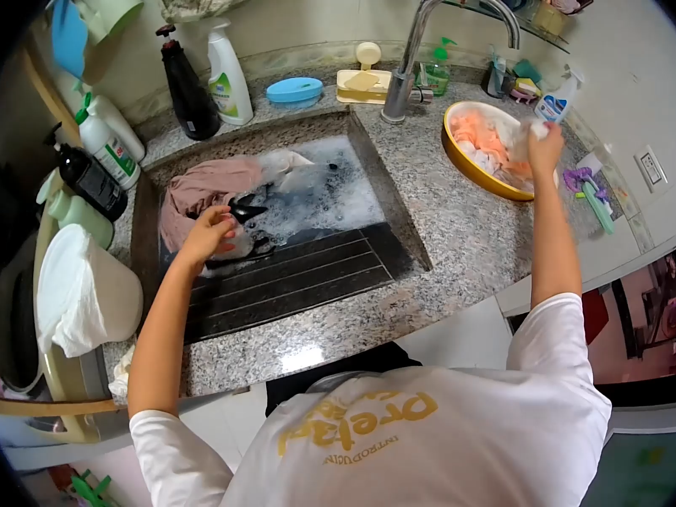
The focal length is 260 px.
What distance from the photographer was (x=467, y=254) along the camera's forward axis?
38.8cm

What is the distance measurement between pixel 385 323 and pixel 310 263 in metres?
0.180

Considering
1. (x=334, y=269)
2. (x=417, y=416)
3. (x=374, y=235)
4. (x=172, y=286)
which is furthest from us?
(x=374, y=235)

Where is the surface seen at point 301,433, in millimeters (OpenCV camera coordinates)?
(-39, 182, 216)

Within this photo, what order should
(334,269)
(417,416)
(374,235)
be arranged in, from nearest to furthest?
(417,416)
(334,269)
(374,235)

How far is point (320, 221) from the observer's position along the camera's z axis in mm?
522

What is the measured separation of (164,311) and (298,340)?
18.2 cm

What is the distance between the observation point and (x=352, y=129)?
1.855 feet

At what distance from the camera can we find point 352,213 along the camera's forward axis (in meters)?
0.528

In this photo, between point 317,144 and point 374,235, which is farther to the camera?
point 317,144

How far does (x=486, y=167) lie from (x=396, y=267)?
302 mm

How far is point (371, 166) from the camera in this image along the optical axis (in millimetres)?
530

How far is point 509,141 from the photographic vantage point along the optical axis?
457 mm

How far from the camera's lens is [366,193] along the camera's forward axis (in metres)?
0.547

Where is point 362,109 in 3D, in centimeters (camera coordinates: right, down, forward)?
(5.0, -30.9, 49.7)

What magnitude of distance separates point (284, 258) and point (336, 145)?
12.16 inches

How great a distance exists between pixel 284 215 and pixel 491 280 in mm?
410

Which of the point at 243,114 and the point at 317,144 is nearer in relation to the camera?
the point at 243,114

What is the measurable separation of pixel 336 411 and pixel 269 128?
54.1 centimetres

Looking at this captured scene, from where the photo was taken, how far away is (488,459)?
0.399ft

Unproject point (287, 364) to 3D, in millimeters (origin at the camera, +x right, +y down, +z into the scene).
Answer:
(-68, 148, 320)

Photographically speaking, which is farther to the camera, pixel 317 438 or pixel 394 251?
pixel 394 251

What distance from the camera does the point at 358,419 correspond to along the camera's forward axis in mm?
232
